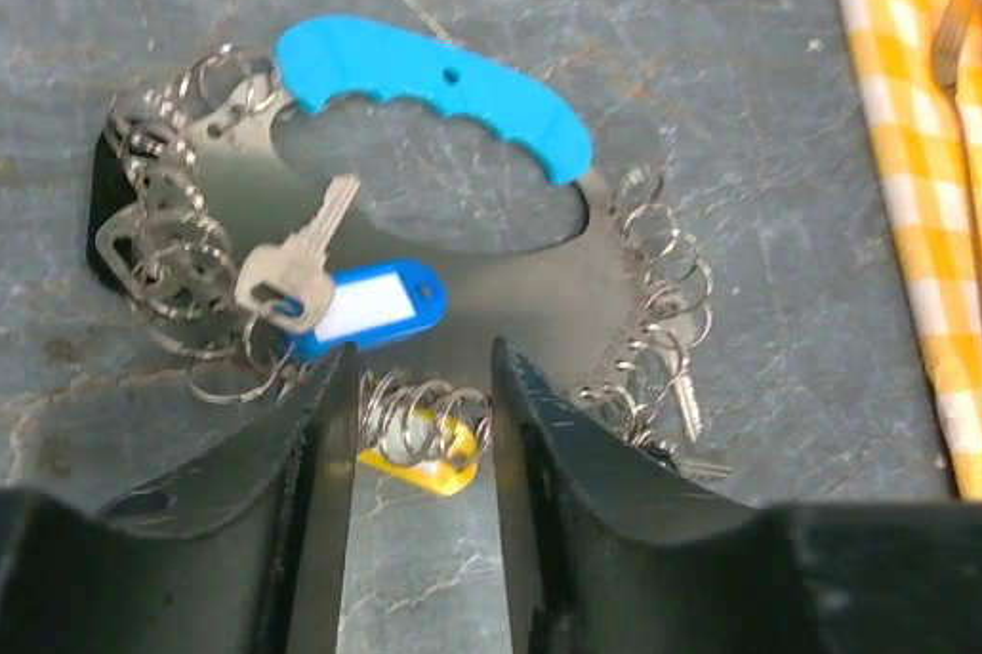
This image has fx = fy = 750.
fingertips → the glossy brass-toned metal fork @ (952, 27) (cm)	43
